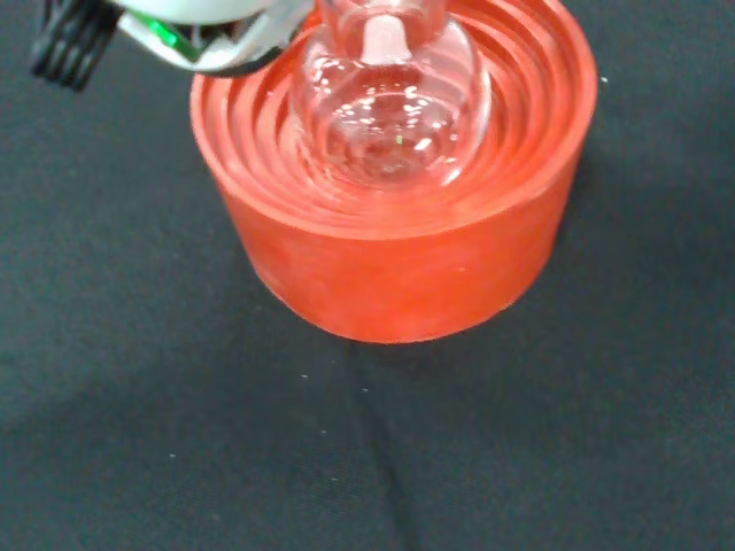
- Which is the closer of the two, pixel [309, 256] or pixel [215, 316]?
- pixel [309, 256]
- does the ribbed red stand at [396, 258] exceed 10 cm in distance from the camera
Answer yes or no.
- yes
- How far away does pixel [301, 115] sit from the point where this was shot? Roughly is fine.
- about 17 cm
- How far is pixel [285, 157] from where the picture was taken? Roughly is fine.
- about 17 cm
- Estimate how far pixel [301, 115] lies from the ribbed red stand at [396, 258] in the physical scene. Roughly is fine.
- about 4 cm
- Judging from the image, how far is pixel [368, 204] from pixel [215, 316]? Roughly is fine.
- about 6 cm
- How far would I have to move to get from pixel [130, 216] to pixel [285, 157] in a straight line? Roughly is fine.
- about 7 cm
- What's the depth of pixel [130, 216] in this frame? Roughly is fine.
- about 21 cm
